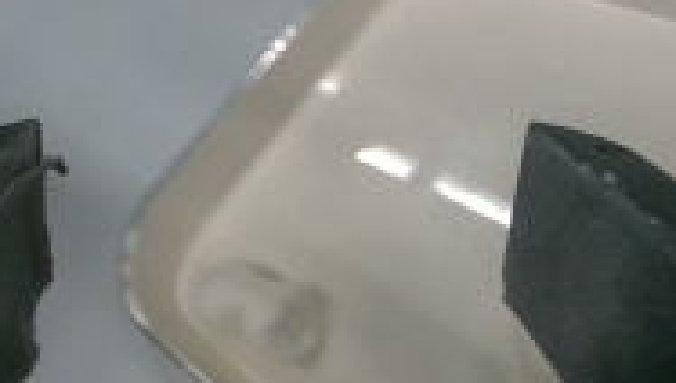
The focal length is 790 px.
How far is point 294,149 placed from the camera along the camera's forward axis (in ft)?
0.746

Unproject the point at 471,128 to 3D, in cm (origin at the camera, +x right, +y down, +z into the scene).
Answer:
(3.4, -1.7, 21.4)

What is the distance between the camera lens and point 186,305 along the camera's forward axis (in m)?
0.209

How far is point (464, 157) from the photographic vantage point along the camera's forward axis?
21.0 cm

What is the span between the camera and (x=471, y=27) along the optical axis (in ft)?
0.756

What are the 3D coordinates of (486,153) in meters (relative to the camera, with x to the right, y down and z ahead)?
(0.037, -0.010, 0.209)

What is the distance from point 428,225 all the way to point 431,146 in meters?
0.024

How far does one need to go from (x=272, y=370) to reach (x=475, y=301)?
0.166 ft

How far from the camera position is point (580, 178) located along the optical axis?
9.4 cm

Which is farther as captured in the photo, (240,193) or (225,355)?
(240,193)

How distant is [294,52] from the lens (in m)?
0.227

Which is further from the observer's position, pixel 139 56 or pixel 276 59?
pixel 139 56

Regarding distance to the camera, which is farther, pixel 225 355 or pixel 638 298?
pixel 225 355

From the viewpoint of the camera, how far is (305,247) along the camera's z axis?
0.210 m

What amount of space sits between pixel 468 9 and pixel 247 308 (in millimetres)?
107

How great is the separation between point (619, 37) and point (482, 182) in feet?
0.174

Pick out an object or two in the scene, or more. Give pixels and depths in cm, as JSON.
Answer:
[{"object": "tray", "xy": [594, 45], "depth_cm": 21.6}]

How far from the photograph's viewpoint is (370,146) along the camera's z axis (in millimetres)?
220
